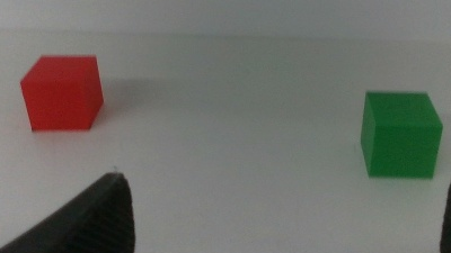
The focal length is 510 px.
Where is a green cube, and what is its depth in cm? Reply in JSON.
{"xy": [401, 135], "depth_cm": 37.5}
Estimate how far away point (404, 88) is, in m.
0.530
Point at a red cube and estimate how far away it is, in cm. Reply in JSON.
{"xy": [62, 93], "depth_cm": 43.4}
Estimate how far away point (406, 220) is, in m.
0.356
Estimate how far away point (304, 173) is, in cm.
40.2
